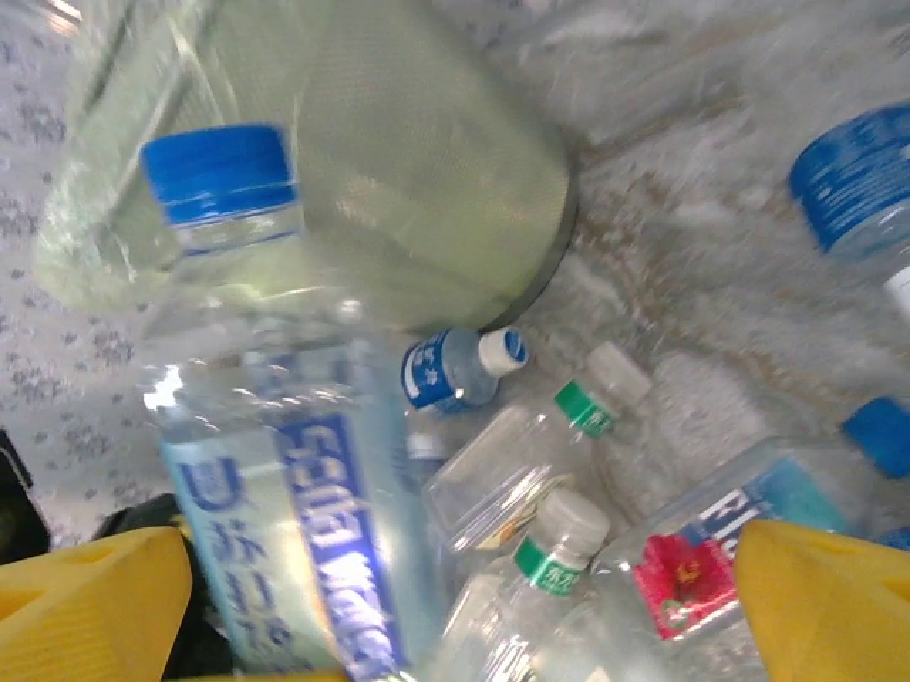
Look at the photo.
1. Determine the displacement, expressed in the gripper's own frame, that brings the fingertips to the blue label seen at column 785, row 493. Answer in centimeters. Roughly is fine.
14 right, then 9 down, then 11 forward
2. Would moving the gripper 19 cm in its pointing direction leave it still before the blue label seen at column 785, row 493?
No.
